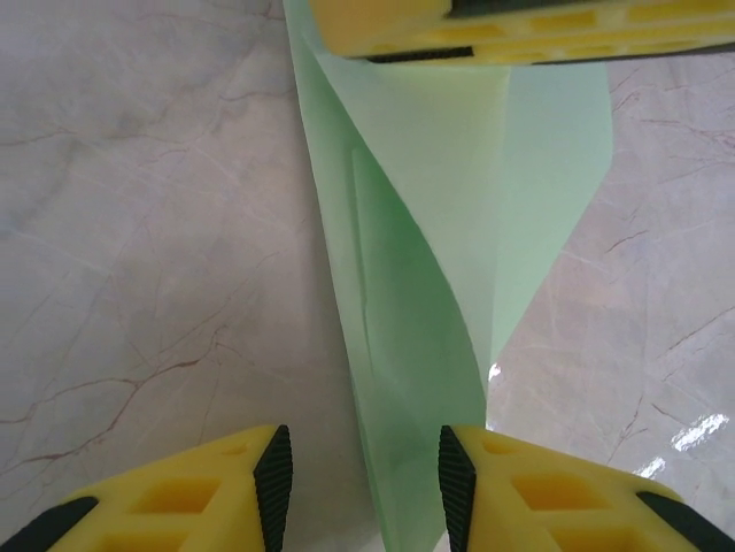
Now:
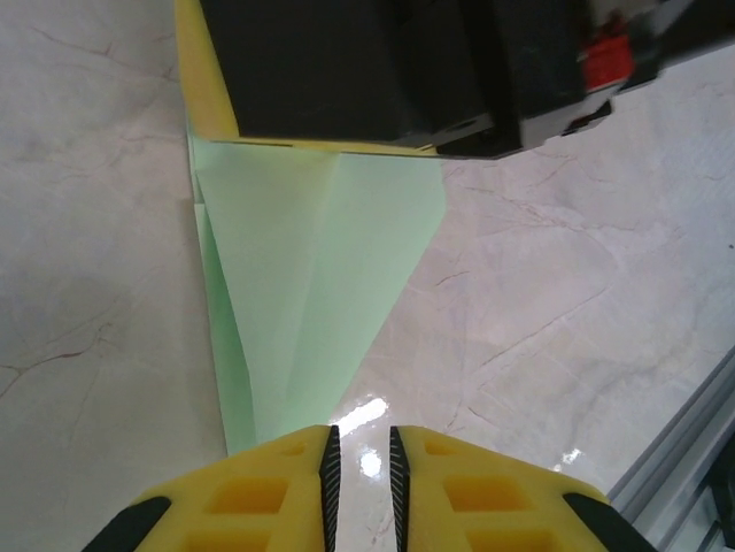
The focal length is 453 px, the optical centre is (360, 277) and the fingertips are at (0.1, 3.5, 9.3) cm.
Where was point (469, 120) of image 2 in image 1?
out of view
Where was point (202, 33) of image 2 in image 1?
out of view
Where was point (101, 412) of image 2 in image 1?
[225, 428]
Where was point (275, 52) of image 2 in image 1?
out of view
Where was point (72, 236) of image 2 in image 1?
[176, 224]
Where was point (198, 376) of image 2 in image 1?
[327, 381]
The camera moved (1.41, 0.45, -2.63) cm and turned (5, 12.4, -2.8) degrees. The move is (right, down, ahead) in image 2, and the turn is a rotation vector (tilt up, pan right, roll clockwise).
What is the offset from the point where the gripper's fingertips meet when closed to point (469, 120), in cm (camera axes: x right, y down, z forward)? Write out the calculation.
Match in image 1: out of view, so can't triangulate
Depth ~ 7.6 cm
Right of the camera = (x - centre x) * depth / focal length = (469 - 360) * 7.6 / 453 = 1.8 cm
Down from the camera = (y - centre y) * depth / focal length = (120 - 277) * 7.6 / 453 = -2.6 cm
From the fingertips = (right, down, depth) - fingertips = (1.8, -2.6, 7.6) - (0.1, 3.5, 9.3) = (1.7, -6.1, -1.7) cm
Between the fingers? no
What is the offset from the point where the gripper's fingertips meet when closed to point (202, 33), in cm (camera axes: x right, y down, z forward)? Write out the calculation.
Match in image 1: out of view, so can't triangulate
Depth ~ 8.5 cm
Right of the camera = (x - centre x) * depth / focal length = (202 - 360) * 8.5 / 453 = -3.0 cm
Down from the camera = (y - centre y) * depth / focal length = (33 - 277) * 8.5 / 453 = -4.6 cm
From the fingertips = (right, down, depth) - fingertips = (-3.0, -4.6, 8.5) - (0.1, 3.5, 9.3) = (-3.1, -8.1, -0.8) cm
Between the fingers? no
